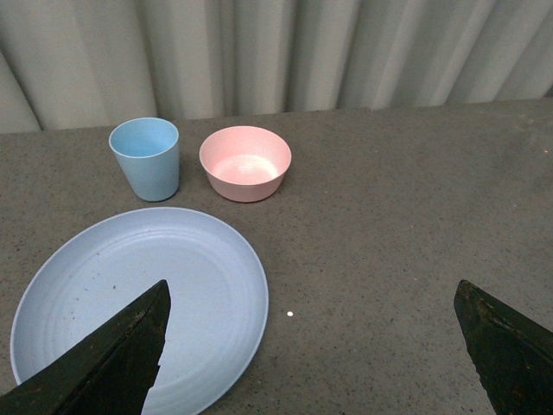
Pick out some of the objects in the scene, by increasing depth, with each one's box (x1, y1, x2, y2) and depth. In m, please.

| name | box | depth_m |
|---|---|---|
| light blue plate | [10, 208, 269, 415] | 0.356 |
| blue cup | [109, 118, 179, 201] | 0.434 |
| pink bowl | [200, 126, 291, 202] | 0.499 |

